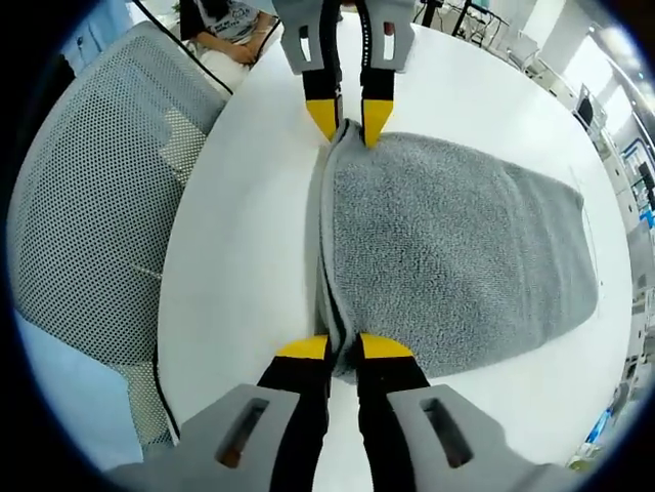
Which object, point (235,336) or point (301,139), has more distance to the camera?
point (301,139)
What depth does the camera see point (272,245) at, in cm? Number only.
13.8
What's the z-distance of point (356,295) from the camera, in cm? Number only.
12.3
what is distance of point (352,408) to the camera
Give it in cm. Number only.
10.7
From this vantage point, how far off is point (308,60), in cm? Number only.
10.8
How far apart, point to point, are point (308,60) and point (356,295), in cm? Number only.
15.6
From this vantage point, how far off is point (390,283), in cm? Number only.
12.5
